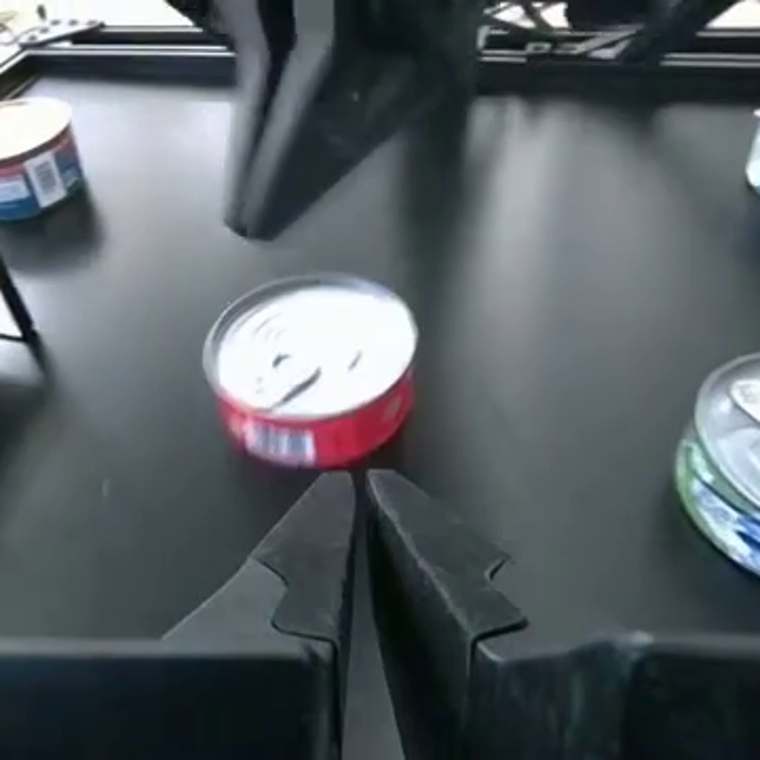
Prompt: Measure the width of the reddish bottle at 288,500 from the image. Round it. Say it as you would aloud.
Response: no reddish bottle in this image

